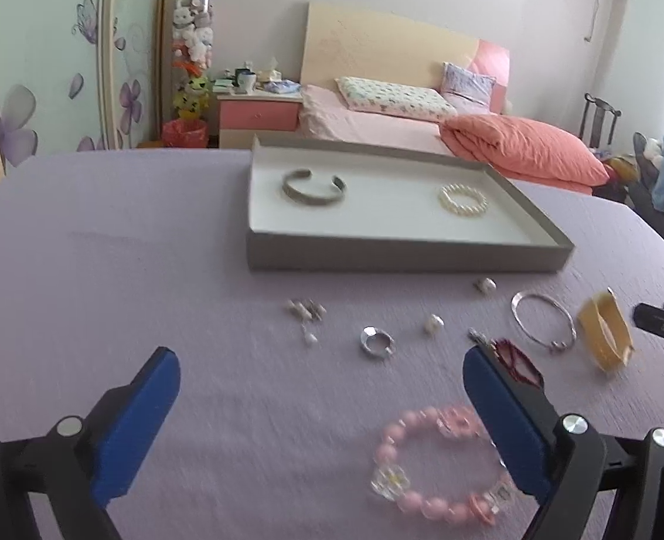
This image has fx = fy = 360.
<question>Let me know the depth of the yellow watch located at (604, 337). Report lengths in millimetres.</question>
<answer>234</answer>
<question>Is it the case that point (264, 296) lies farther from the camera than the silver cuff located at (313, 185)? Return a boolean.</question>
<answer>False</answer>
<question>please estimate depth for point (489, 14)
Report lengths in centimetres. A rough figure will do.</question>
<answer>188</answer>
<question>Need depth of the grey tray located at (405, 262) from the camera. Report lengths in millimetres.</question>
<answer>287</answer>
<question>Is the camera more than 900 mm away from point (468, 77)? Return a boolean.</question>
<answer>True</answer>
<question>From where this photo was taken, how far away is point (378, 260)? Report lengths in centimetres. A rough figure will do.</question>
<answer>28</answer>
